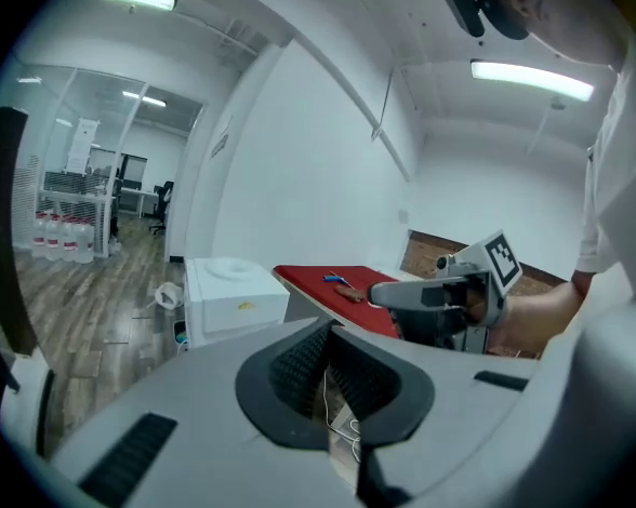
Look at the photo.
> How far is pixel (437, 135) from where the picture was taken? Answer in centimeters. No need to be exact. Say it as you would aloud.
One hundred ninety-two centimetres
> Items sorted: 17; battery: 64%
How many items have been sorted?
17 items
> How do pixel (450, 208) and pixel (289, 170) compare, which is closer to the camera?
Pixel (289, 170)
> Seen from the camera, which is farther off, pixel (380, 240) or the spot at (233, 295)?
Pixel (380, 240)
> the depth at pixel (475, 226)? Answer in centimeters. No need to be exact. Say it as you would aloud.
One hundred seventy-two centimetres
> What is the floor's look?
Wood-look planks
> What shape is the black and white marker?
Square
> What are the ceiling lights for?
Lighting the room
